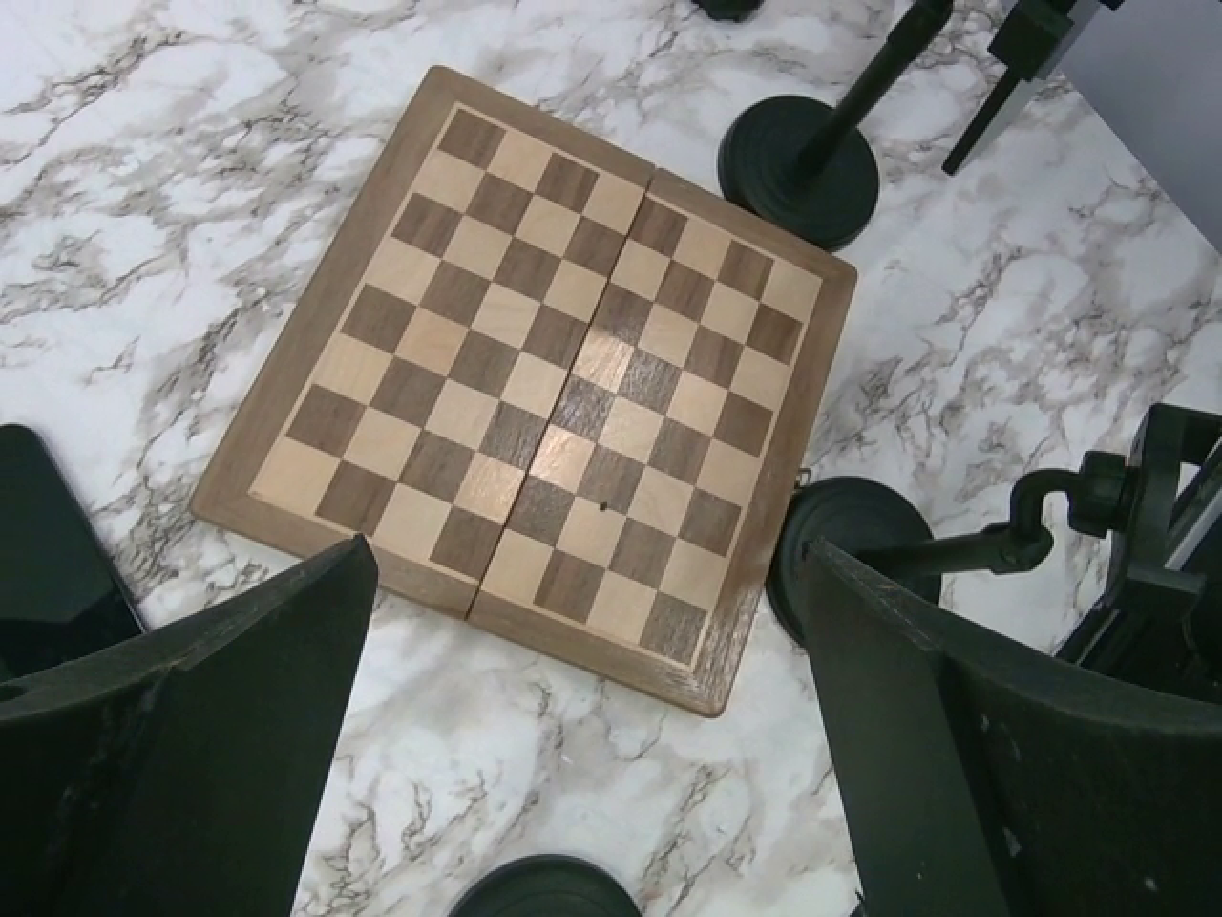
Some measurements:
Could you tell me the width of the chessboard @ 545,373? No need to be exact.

Approximately 28 cm

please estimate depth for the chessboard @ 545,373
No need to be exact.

Approximately 41 cm

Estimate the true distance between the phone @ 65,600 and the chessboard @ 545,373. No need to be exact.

Approximately 26 cm

